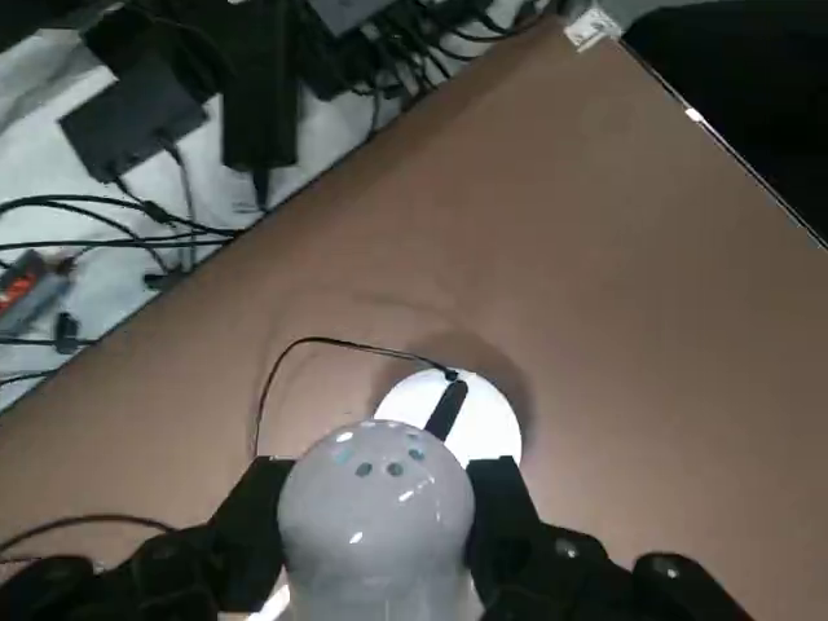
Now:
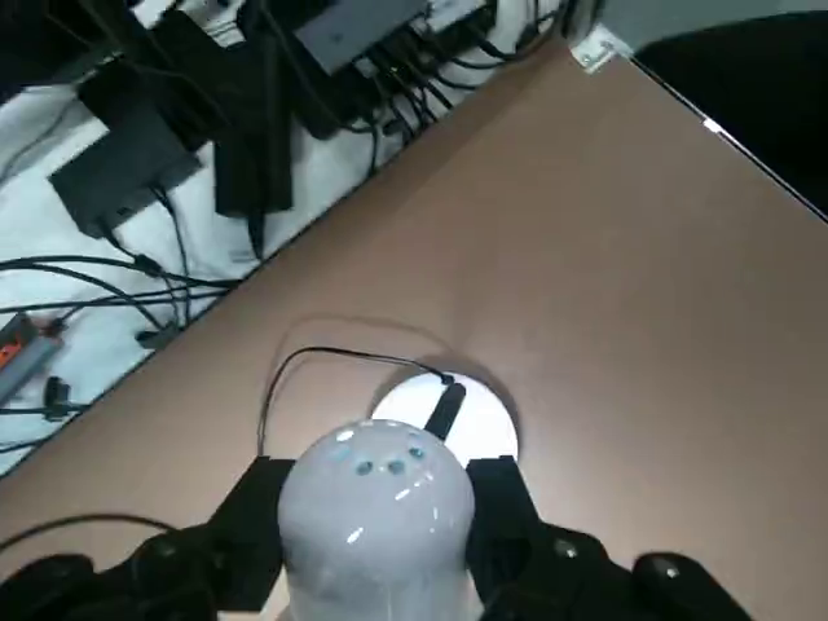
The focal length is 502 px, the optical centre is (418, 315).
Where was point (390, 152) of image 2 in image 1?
[389, 116]
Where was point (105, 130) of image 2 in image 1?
[113, 77]
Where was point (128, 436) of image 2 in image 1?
[135, 370]
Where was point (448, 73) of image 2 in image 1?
[448, 43]
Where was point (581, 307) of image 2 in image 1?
[559, 269]
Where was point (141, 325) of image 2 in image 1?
[149, 267]
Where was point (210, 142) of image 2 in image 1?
[217, 96]
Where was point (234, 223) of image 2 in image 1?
[239, 175]
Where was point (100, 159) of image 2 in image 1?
[110, 106]
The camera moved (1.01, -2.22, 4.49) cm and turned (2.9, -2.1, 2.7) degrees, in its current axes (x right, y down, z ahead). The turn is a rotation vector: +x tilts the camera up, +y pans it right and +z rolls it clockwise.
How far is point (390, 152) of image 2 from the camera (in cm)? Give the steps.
Match in image 1: (389, 116)
Lens distortion: small
With the camera's turn undone = (389, 116) rotated by (-2.9, 2.1, -2.7) degrees = (399, 146)
Disparity in x = 399 - 390 = 9 px, too small to triangulate
Depth by eye ≈ 57.9 cm
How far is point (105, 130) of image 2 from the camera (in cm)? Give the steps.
Match in image 1: (113, 77)
Lens distortion: small
With the camera's turn undone = (113, 77) rotated by (-2.9, 2.1, -2.7) degrees = (134, 125)
Disparity in x = 134 - 105 = 29 px
Pixels from centre = 134 - 418 = -284 px
Depth = (focal length * move right - pixels from centre * move ahead) / disparity = (502 * 1.01 - (-284) * 4.49) / 29 = (507.02 - (-1275.16)) / 29 = 1782.18 / 29 = 61.5 cm
